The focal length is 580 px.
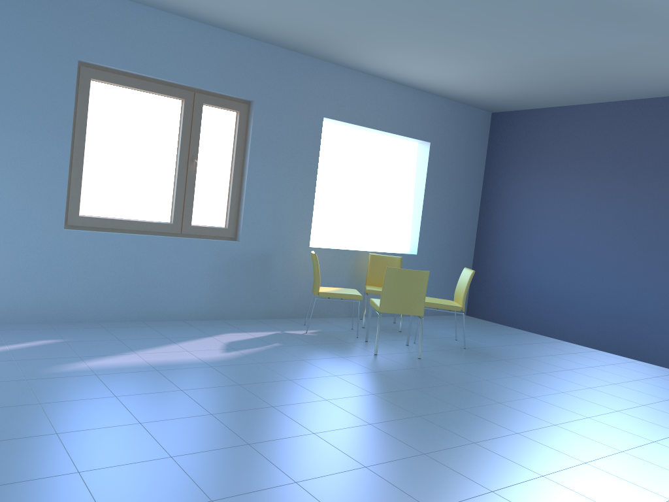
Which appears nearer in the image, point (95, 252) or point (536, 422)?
point (536, 422)

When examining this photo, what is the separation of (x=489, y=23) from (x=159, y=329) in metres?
3.36

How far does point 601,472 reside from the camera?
268 cm

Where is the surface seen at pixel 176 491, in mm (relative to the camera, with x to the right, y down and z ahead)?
(-568, 861, 2078)

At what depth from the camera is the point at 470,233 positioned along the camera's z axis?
7064 mm

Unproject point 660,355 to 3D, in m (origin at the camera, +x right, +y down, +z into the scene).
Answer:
(3.01, 0.97, 5.35)

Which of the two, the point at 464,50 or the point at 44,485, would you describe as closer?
the point at 44,485

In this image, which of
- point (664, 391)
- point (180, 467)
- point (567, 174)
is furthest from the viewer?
point (567, 174)

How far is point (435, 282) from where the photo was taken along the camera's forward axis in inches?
268

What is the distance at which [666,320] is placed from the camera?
5.33m

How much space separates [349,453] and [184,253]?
284cm

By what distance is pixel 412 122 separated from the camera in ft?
20.7

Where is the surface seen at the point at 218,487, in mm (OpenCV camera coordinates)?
(-429, 873, 2142)

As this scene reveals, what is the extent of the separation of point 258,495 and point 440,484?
760 mm

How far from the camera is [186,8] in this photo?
14.7ft

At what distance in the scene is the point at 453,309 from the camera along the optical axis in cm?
513

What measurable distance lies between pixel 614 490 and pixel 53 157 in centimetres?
409

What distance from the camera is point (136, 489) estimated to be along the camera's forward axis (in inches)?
81.0

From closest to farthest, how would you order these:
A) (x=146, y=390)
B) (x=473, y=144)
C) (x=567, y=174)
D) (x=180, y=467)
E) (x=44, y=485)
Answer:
(x=44, y=485) < (x=180, y=467) < (x=146, y=390) < (x=567, y=174) < (x=473, y=144)

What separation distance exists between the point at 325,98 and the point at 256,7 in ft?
4.76

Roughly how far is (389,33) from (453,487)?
3414 millimetres

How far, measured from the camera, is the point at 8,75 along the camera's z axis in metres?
4.02

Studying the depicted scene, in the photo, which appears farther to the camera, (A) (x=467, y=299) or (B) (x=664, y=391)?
(A) (x=467, y=299)
